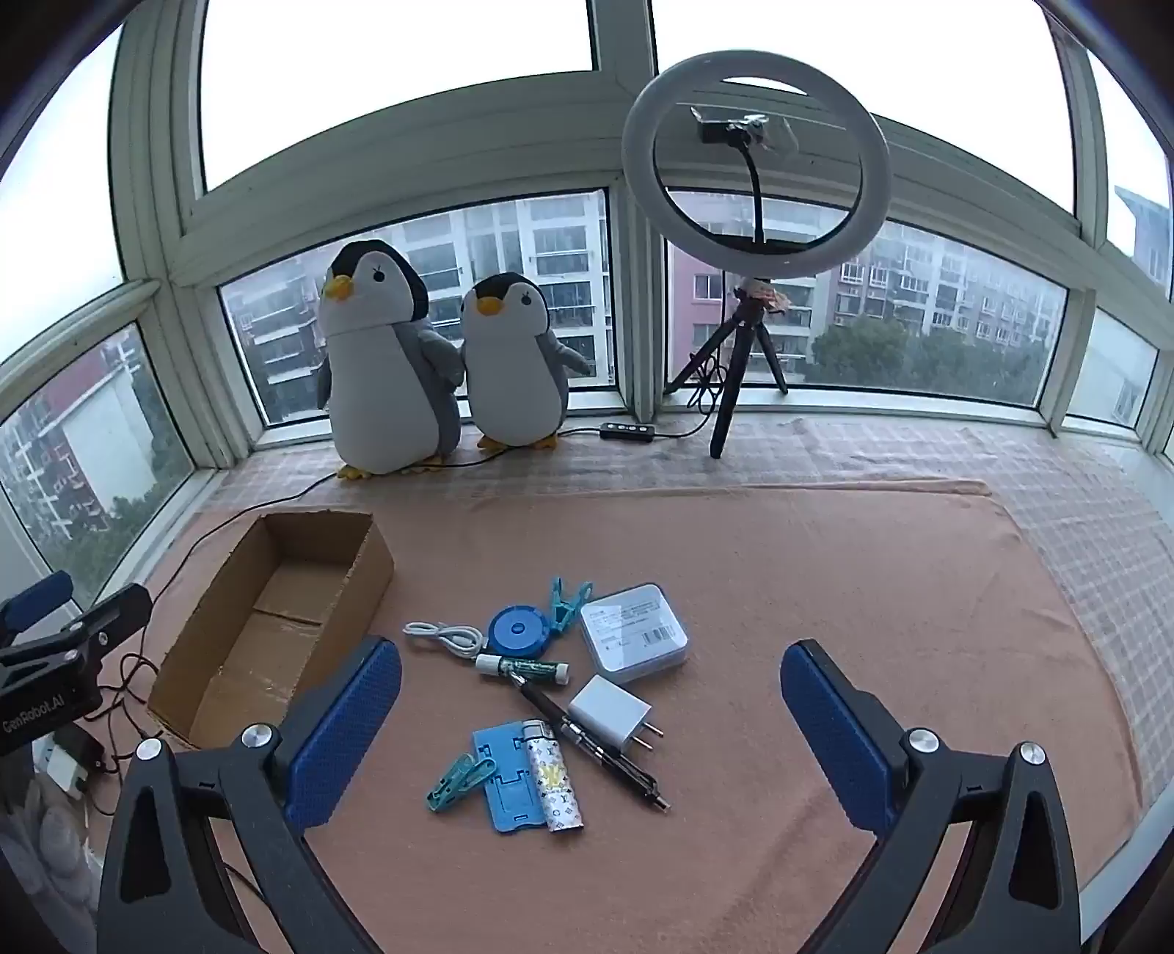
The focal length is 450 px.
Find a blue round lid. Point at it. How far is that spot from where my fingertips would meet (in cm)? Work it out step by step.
Where the fingertips would meet: pixel (593, 634), depth ≈ 12.9 cm
Blue round lid: pixel (519, 630), depth ≈ 34.3 cm
Ahead = object depth - fingertip depth = 34.3 - 12.9 = 21.4 cm
Right of the fingertips ≈ -5.6 cm
Down from the fingertips ≈ 5.8 cm
Straight-line distance = √(ahead² + right² + down²) = √(21.4² + (-5.6)² + 5.8²) = 22.9 cm
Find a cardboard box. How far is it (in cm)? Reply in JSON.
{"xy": [295, 594], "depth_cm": 38.8}
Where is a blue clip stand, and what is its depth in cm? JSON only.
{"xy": [511, 793], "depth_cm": 24.9}
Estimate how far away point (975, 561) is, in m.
0.36
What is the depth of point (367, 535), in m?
0.36
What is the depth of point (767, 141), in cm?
33.2
